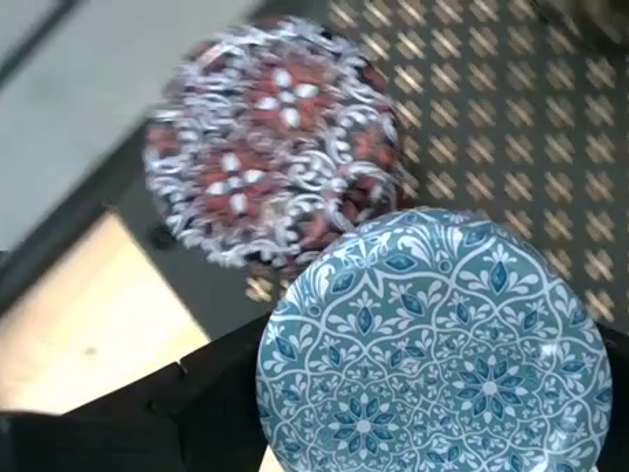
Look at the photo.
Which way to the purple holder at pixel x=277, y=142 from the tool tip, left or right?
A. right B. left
B
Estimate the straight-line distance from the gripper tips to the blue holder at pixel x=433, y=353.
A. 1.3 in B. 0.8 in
A
